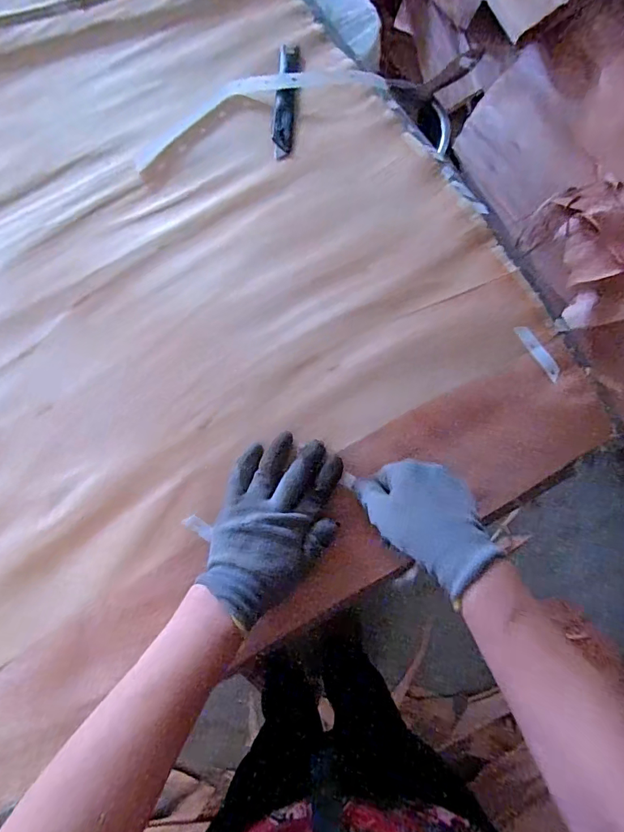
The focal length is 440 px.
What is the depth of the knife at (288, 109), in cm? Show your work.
Edges: (292, 45), (279, 160)
True size across the view: about 13.5 cm
Size in pixels = sqrt((292 - 279)^2 + (160 - 45)^2) = 116 px
Distance from the camera = focal length * true size / size in pixels = 440 * 13.5 / 116 = 51.2 cm
